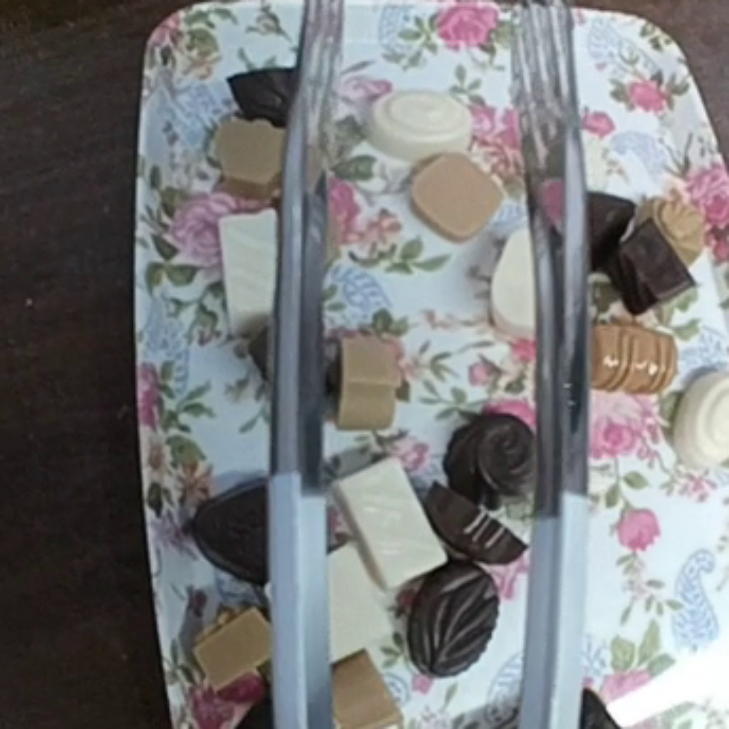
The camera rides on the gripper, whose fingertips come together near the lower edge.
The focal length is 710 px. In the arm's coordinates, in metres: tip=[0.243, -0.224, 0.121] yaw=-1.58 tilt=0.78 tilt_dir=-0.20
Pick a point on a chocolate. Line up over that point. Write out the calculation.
Chocolate: pixel (454, 611)
Where the gripper would land: (364, 668)
Error right in the picture ≈ 0.025 m
Error up in the picture ≈ 0.015 m
Picture right, in the arm's axes = (cos(yaw), sin(yaw)) = (cos(-1.58), sin(-1.58)) = (-0.009, -1.000)
Picture up, in the arm's axes = (-sin(yaw), cos(yaw)) = (1.000, -0.009)
Move = error right × picture right + error up × picture up = 0.025 × (-0.009, -1.000) + 0.015 × (1.000, -0.009) = (0.015, -0.025) m
New position = tip + move = (0.243, -0.224) + (0.015, -0.025) = (0.258, -0.249) m
Length of the move = √(0.015² + (-0.025)²) = 0.029 m
Already lined up (within 0.02 m)? 0.029 ≥ 0.02, so no
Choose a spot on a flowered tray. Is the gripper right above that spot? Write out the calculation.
Flowered tray: pixel (708, 651)
Where the gripper would land: (364, 668)
Error right in the picture ≈ 0.117 m
Error up in the picture ≈ -0.003 m
Picture right, in the arm's axes = (cos(yaw), sin(yaw)) = (cos(-1.58), sin(-1.58)) = (-0.009, -1.000)
Picture up, in the arm's axes = (-sin(yaw), cos(yaw)) = (1.000, -0.009)
Move = error right × picture right + error up × picture up = 0.117 × (-0.009, -1.000) + (-0.003) × (1.000, -0.009) = (-0.004, -0.117) m
New position = tip + move = (0.243, -0.224) + (-0.004, -0.117) = (0.239, -0.341) m
Length of the move = √((-0.004)² + (-0.117)²) = 0.117 m
Lined up (within 0.02 m)? 0.117 ≥ 0.02, so no
